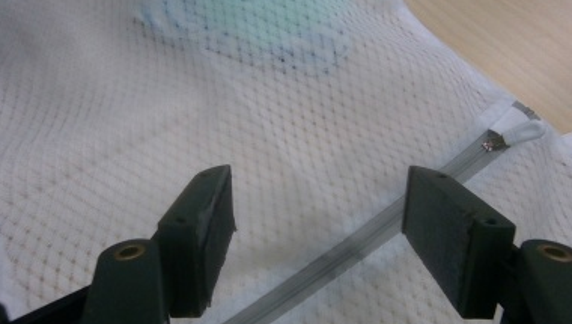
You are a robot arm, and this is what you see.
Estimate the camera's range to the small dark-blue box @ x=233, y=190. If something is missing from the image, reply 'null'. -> null
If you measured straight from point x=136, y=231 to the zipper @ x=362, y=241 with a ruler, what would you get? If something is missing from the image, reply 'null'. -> 112 millimeters or so.
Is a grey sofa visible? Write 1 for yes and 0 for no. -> 0
